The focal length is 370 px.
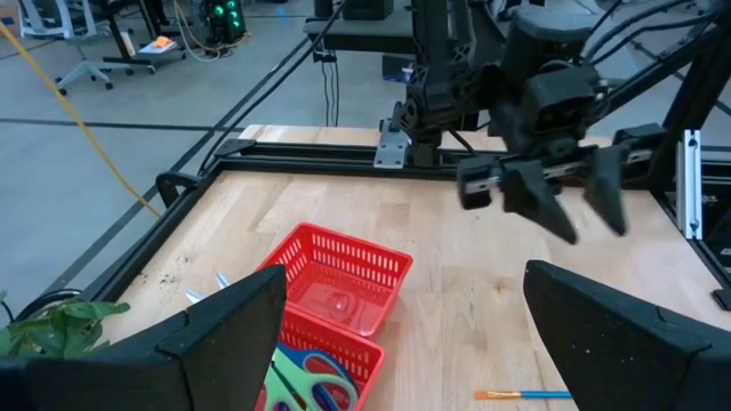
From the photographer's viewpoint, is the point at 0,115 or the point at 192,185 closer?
the point at 192,185

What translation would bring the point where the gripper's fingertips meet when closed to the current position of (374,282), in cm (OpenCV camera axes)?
(-0.3, 7.1, 34.4)

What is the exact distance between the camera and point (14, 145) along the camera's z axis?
2685mm

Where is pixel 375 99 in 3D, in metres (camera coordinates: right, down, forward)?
(0.054, -0.888, 3.003)

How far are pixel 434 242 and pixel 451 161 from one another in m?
0.190

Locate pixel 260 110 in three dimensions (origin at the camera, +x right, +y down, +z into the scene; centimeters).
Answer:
(-86.7, -79.9, 297.5)

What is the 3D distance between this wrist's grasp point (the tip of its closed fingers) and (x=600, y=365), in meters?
0.052

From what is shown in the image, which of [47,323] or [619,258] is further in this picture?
[619,258]

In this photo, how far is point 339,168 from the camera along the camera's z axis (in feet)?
2.111

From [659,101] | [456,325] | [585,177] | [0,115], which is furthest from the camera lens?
[0,115]

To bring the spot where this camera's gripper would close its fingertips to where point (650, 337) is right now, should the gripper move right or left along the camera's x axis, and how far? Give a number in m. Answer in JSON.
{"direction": "right", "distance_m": 0.039}

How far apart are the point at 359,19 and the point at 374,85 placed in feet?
7.846

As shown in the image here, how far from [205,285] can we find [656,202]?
66.1 cm

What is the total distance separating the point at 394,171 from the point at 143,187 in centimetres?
210.9

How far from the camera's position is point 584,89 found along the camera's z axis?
11.80 inches

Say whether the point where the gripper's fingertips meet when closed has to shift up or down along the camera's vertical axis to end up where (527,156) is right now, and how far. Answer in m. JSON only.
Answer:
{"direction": "up", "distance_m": 0.067}

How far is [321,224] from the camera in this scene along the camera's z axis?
1.806 feet

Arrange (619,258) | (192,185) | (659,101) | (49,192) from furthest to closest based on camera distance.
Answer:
1. (659,101)
2. (49,192)
3. (192,185)
4. (619,258)

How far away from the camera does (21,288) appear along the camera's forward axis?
1628 mm

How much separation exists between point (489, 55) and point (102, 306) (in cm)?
47.8

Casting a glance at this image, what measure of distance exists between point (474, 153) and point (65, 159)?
2.950m

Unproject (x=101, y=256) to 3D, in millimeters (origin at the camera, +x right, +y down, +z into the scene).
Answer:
(-1293, 228, 1769)

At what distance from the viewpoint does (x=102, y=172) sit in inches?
92.63

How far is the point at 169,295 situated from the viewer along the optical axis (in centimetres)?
45.7

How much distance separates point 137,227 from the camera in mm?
1918

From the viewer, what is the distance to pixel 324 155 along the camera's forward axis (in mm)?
682

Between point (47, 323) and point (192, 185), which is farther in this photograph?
point (192, 185)
